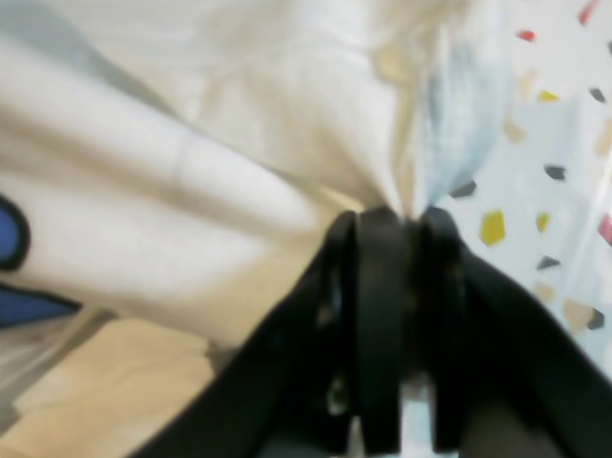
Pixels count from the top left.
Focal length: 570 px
the point at 49,429 depth estimate	19.3 cm
true distance the point at 587,315 to the point at 567,181	5.5 cm
farther item, the point at 564,403 vs the point at 468,200	the point at 468,200
the point at 587,315 depth estimate	21.6 cm
estimated depth of the point at 567,181	21.9 cm
